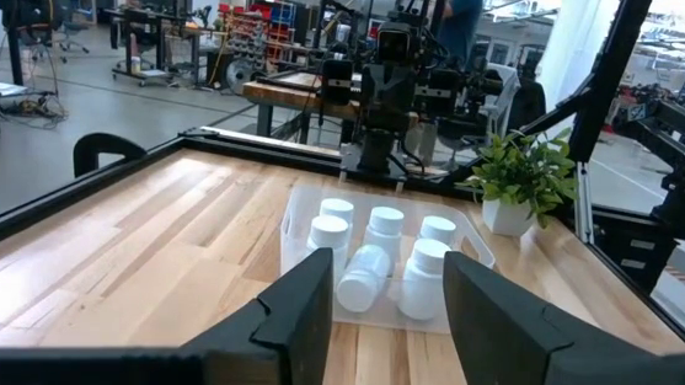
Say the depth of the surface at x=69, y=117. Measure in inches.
131.6 inches.
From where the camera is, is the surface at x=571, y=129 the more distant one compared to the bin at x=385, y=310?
Yes.
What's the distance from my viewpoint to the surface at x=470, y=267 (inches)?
3.6 inches.
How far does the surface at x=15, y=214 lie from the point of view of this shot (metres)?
0.452 metres.
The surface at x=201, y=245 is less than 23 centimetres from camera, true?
No.
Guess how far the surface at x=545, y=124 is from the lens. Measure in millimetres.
699 millimetres.
